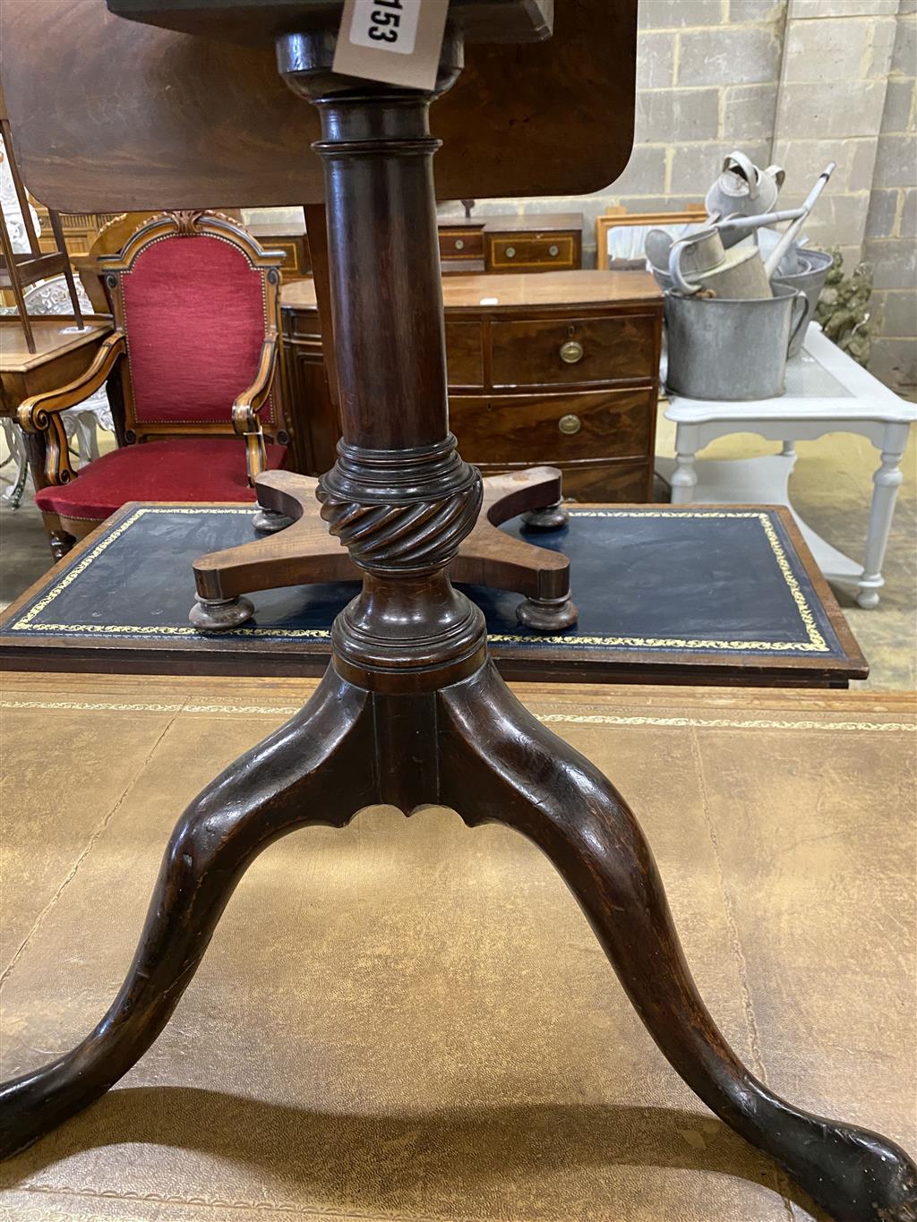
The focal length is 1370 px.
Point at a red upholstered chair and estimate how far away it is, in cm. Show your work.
Position in the image: (174, 378)
Edges: (59, 556), (237, 224)
Size in the image = √((237 − 59)² + (556 − 224)²) = 377 px
Real size ≈ 96.4 cm
Distance from the camera = focal length × real size / size in the image = 1370 × 96.4 / 377 = 350.3 cm
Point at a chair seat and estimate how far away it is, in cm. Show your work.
Position in the image: (158, 477)
Edges: (36, 499), (285, 452)
Size in the image = √((285 − 36)² + (499 − 452)²) = 253 px
Real size ≈ 61.1 cm
Distance from the camera = focal length × real size / size in the image = 1370 × 61.1 / 253 = 330.9 cm
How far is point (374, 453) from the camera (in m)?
1.65
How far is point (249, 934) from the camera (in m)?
1.94
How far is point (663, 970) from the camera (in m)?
1.70
